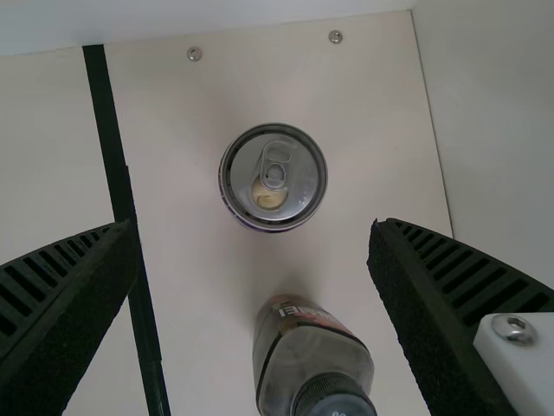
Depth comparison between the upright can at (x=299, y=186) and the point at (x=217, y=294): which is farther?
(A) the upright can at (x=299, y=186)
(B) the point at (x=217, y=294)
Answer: (B)
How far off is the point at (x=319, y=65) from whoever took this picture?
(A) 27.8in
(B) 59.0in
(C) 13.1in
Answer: (C)
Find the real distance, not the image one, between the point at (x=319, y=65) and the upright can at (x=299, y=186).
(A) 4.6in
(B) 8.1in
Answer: (B)
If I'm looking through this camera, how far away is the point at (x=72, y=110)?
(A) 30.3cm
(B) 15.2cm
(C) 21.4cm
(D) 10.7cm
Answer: (A)
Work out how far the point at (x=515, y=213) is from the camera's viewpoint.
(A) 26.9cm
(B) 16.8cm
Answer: (A)
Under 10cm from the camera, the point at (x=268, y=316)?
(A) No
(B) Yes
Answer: (A)
